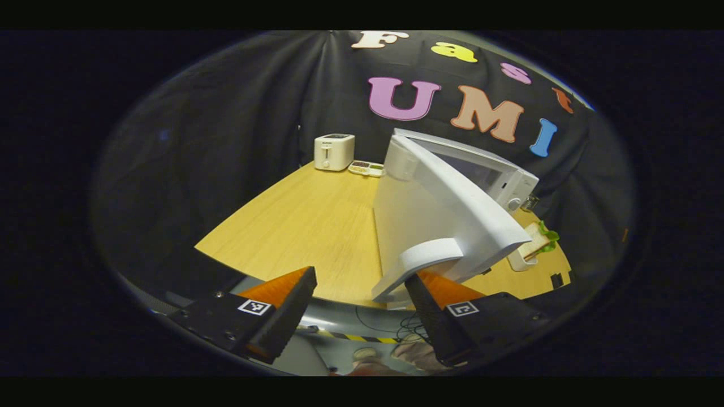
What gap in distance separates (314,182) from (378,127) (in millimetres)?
435

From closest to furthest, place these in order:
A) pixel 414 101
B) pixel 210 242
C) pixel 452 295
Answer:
pixel 452 295 < pixel 210 242 < pixel 414 101

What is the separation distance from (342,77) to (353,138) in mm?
358

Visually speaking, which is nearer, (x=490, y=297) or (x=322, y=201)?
(x=490, y=297)

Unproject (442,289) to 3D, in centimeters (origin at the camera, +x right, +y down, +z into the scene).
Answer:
(5.3, 6.2, 9.9)

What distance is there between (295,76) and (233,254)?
83.2 centimetres

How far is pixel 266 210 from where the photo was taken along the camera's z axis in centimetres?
39.6

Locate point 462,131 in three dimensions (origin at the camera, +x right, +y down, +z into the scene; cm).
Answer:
(44.3, -37.5, 64.6)

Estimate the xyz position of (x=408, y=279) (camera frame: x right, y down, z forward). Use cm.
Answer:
(3.9, 7.0, 13.7)

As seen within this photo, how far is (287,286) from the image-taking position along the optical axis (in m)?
0.104

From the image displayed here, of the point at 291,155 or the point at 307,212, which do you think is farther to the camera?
the point at 291,155

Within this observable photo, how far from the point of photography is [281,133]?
27.71 inches

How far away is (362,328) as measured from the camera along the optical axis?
0.712 meters

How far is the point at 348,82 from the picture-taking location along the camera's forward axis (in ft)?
2.077

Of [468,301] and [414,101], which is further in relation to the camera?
[414,101]

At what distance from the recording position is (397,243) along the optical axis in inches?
9.60

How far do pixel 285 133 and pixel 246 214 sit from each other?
551mm

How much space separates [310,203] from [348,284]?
10.47 inches

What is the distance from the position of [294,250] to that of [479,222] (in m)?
0.301

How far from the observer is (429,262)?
0.115m

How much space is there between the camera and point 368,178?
661 mm

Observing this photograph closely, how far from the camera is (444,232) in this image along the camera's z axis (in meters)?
0.139

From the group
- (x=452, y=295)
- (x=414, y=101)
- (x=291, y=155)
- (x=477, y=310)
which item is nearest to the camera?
(x=477, y=310)
